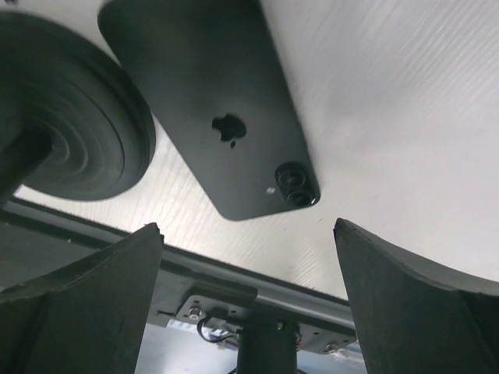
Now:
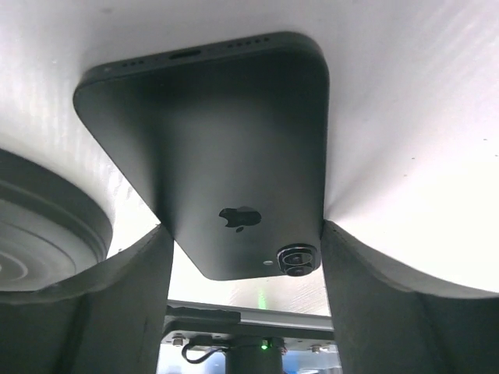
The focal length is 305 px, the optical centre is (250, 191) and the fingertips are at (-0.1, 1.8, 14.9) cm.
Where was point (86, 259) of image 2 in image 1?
[133, 155]
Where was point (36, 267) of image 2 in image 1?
[95, 157]
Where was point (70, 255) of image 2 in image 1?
[123, 147]
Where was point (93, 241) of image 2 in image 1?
[142, 135]
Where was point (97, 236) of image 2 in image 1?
[143, 129]
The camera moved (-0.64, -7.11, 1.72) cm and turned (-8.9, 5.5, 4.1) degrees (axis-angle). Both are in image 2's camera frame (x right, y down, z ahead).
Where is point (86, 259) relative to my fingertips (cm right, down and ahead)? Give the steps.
In image 1: (133, 155)
Lens distortion: small
Without the rotation = (133, 155) rotated by (8.9, -5.5, -4.1) degrees = (90, 113)
Parallax in y = 113 − 259 = -146 px
Pixels from centre = 113 − 191 = -78 px
Depth = (focal length × move down − pixels from centre × move ahead) / parallax = (305 × (-7.11) − (-78) × 1.72) / (-146) = (-2168.55 − (-134.16)) / (-146) = -2034.39 / (-146) = 13.9 cm
Right of the camera = (x − centre x) × depth / focal length = (86 − 250) × 13.9 / 305 = -7.5 cm
Down from the camera = (y − centre y) × depth / focal length = (259 − 191) × 13.9 / 305 = 3.1 cm
From the fingertips = (right, down, depth) − fingertips = (-7.5, 3.1, 13.9) − (-0.1, 1.8, 14.9) = (-7.4, 1.3, -1.0) cm
Between the fingers? no
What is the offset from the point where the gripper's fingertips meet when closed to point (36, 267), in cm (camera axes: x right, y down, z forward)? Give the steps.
In image 1: (95, 157)
Lens distortion: small
Without the rotation = (95, 157) rotated by (8.9, -5.5, -4.1) degrees = (47, 118)
Parallax in y = 118 − 267 = -149 px
Pixels from centre = 118 − 191 = -73 px
Depth = (focal length × move down − pixels from centre × move ahead) / parallax = (305 × (-7.11) − (-73) × 1.72) / (-149) = (-2168.55 − (-125.56)) / (-149) = -2042.99 / (-149) = 13.7 cm
Right of the camera = (x − centre x) × depth / focal length = (36 − 250) × 13.7 / 305 = -9.6 cm
Down from the camera = (y − centre y) × depth / focal length = (267 − 191) × 13.7 / 305 = 3.4 cm
From the fingertips = (right, down, depth) − fingertips = (-9.6, 3.4, 13.7) − (-0.1, 1.8, 14.9) = (-9.5, 1.6, -1.2) cm
Between the fingers? no
